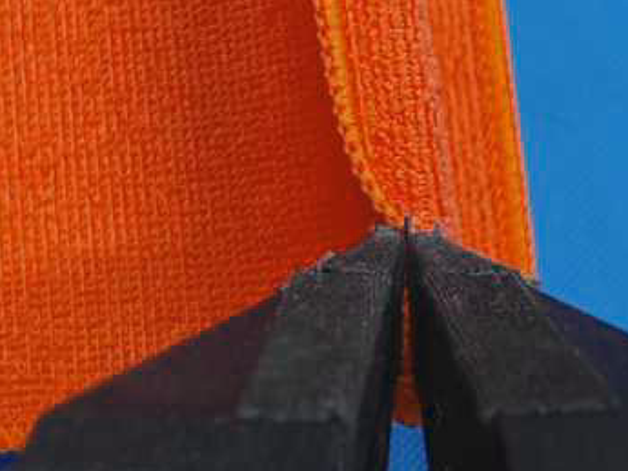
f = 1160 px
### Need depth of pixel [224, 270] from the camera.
7.6 inches

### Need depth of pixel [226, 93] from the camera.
7.8 inches

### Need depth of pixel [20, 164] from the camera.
7.8 inches

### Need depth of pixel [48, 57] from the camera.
8.0 inches

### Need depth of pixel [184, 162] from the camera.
7.8 inches

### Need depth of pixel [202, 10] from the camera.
7.8 inches

